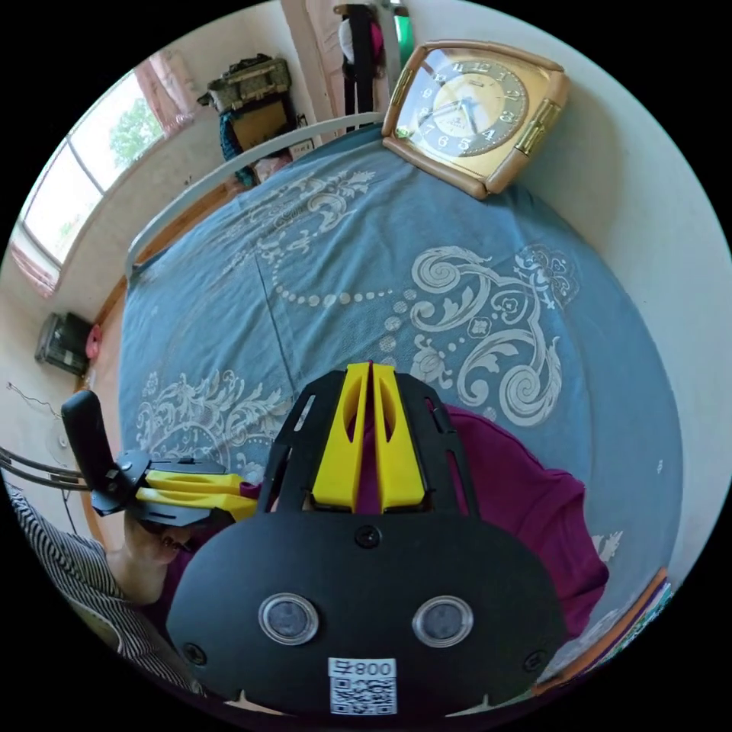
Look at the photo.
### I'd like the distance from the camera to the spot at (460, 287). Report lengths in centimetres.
33.8 centimetres

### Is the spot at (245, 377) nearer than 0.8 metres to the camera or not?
yep

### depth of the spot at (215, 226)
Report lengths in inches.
20.8 inches

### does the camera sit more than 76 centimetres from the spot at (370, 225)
nope

